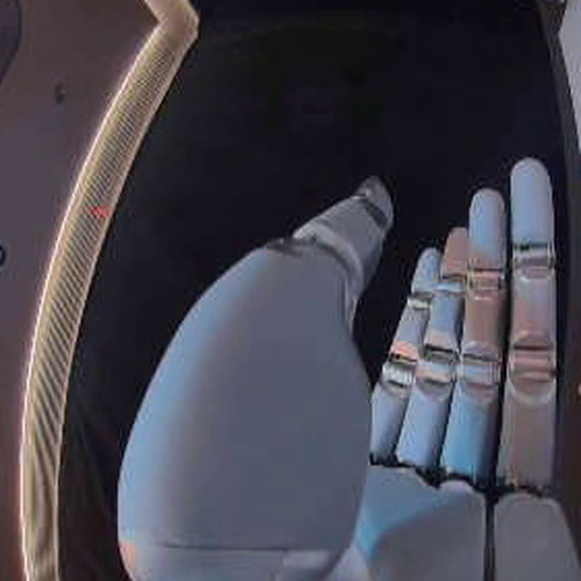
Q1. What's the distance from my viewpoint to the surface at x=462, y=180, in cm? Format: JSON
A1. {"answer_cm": 60.0}

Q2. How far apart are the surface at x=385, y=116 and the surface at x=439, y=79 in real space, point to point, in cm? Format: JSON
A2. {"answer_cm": 21.6}

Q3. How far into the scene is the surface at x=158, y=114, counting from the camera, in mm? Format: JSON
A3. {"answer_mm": 1392}

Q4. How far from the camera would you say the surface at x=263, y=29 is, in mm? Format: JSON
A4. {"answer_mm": 1207}

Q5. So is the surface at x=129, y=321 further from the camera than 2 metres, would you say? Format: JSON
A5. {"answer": false}

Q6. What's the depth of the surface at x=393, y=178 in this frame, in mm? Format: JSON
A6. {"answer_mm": 707}

